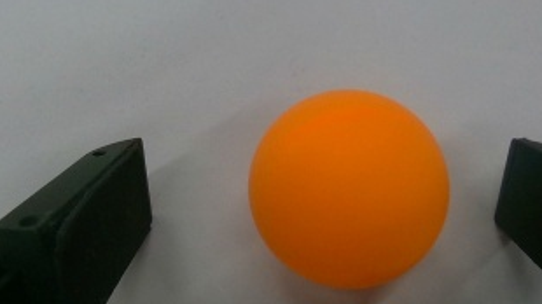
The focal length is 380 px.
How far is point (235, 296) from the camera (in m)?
0.091
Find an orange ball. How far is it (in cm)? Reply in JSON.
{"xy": [348, 184], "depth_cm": 6.6}
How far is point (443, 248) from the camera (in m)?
0.095
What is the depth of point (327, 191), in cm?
6.7
